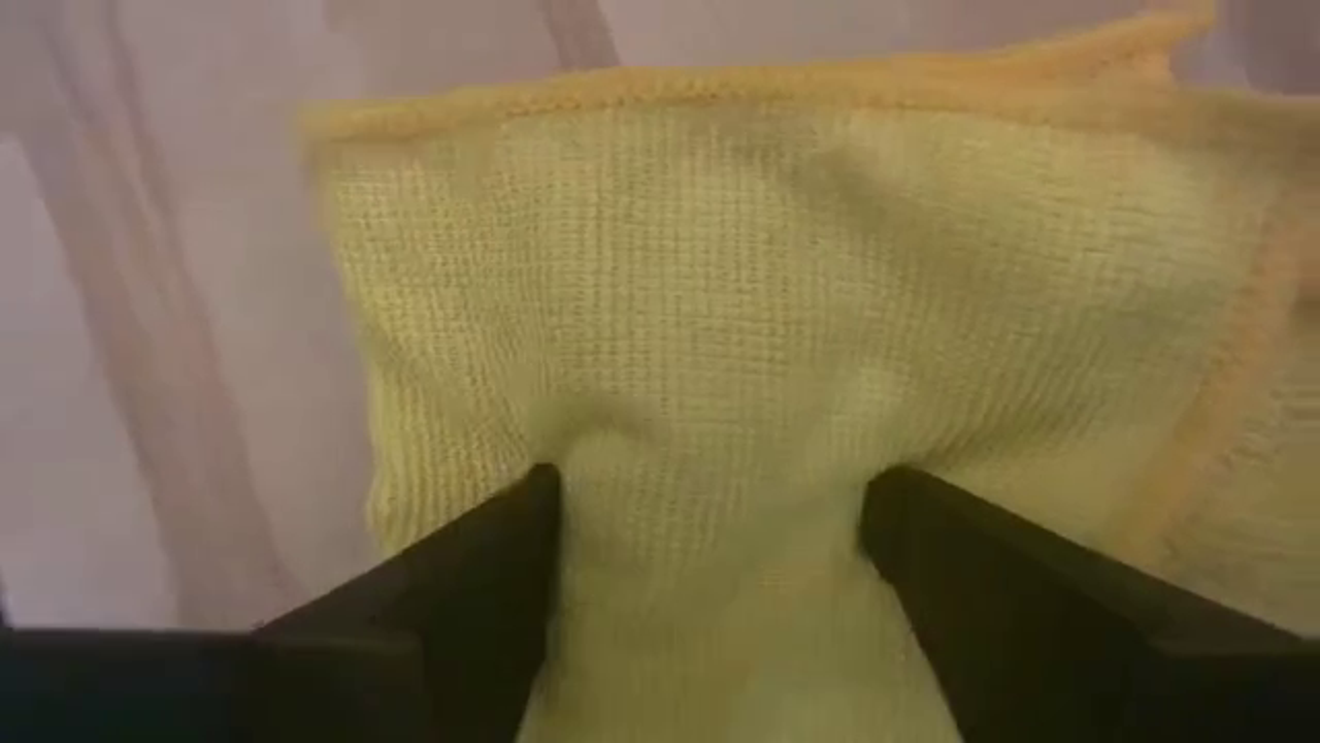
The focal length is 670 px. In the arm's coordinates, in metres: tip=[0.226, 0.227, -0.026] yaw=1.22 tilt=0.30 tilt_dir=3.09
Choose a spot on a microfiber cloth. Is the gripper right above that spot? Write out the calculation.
Microfiber cloth: pixel (828, 329)
Spot straight below the gripper: (728, 489)
Gap right in the image ≈ 0.013 m
Gap up in the image ≈ 0.026 m
Image right, in the arm's axes = (cos(yaw), sin(yaw)) = (cos(1.22), sin(1.22)) = (0.344, 0.939)
Image up, in the arm's axes = (-sin(yaw), cos(yaw)) = (-0.939, 0.344)
Move = gap right × image right + gap up × image up = 0.013 × (0.344, 0.939) + 0.026 × (-0.939, 0.344) = (-0.020, 0.021) m
New position = tip + move = (0.226, 0.227) + (-0.020, 0.021) = (0.206, 0.248) m
Length of the move = √((-0.020)² + 0.021²) = 0.029 m
Lined up (within 0.02 m)? 0.029 ≥ 0.02, so no
